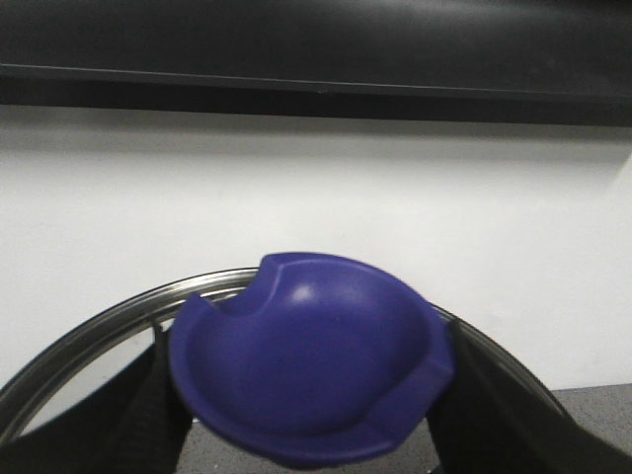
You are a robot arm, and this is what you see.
| width of the blue lid knob | 0.056 m |
